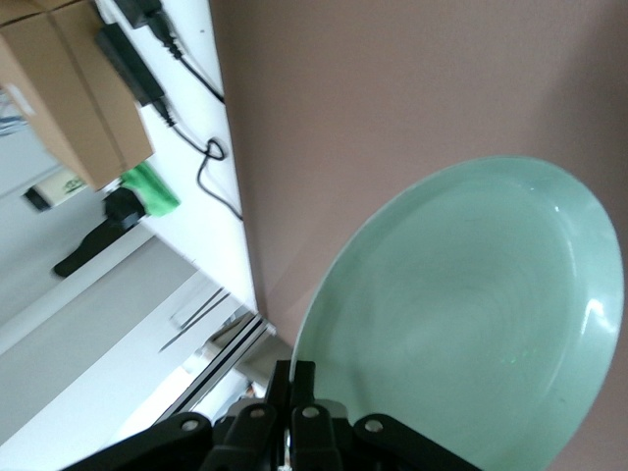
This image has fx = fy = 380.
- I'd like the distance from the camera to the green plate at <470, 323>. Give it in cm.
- 19 cm
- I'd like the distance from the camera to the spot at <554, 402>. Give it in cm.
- 20 cm
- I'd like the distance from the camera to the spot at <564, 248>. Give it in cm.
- 19 cm
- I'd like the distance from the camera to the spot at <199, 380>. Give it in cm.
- 89 cm
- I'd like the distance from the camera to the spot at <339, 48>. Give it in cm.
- 31 cm
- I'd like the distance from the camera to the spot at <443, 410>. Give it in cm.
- 20 cm
